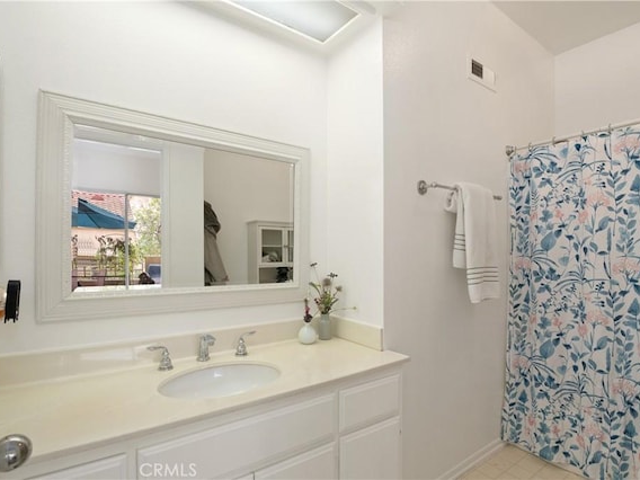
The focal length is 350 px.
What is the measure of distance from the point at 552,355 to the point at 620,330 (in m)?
0.38

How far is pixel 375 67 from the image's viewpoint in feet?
5.50

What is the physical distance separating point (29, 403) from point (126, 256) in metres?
0.56

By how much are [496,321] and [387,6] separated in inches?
73.8

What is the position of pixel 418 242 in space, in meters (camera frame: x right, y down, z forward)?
(0.50, 0.01, 1.77)

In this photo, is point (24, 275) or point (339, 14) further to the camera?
point (339, 14)

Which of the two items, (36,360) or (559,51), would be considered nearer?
(36,360)

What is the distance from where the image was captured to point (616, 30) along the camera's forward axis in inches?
92.5

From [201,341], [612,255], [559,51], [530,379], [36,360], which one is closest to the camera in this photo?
[36,360]

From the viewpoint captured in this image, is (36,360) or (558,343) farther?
(558,343)

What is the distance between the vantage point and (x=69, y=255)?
1.32 metres

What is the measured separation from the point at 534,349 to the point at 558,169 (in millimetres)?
1096

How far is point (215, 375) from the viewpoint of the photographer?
4.80 ft

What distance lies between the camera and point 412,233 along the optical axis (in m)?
1.75

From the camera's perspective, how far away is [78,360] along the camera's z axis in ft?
4.28

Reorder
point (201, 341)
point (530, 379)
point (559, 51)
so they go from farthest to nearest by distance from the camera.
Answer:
point (559, 51) → point (530, 379) → point (201, 341)

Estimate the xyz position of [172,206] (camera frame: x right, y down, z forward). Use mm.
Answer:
(-628, -143, 1528)

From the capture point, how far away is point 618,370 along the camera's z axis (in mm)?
1798

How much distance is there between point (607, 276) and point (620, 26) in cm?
177

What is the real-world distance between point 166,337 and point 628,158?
93.9 inches

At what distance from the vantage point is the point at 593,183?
189cm

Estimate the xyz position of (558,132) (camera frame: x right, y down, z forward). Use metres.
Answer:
(1.81, -0.82, 2.62)

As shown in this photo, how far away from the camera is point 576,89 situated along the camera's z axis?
2519 millimetres
